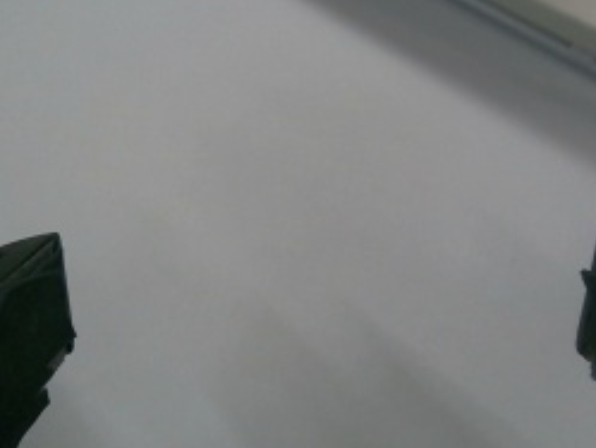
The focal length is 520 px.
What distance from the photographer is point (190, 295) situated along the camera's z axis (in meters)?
0.145

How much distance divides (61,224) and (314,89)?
0.317ft

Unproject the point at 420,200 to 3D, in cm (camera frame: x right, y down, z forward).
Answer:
(3.8, -0.8, 16.4)

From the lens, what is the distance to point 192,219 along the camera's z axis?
157 mm

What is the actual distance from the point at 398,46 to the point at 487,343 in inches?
4.55

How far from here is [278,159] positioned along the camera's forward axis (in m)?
0.170

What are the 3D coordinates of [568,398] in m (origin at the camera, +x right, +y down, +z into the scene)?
(0.069, 0.045, 0.136)

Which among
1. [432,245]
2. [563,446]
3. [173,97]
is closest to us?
[563,446]

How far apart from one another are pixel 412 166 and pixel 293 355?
0.242ft

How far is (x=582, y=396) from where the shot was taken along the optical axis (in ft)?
0.446

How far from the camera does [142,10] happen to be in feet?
0.667

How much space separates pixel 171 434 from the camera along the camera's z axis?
12.6cm

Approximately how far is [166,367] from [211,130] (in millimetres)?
80

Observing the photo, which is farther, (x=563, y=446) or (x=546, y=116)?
(x=546, y=116)

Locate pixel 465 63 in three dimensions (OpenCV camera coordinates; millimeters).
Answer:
(62, -60, 196)

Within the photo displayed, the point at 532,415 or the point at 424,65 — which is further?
the point at 424,65

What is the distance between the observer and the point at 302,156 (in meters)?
0.171

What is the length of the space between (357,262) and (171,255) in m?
0.054

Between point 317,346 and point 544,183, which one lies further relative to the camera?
point 544,183

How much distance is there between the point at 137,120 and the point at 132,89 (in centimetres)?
1.5

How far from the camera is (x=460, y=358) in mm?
140

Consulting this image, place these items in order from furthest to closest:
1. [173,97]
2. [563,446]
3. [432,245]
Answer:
[173,97]
[432,245]
[563,446]

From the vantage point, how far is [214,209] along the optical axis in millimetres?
159
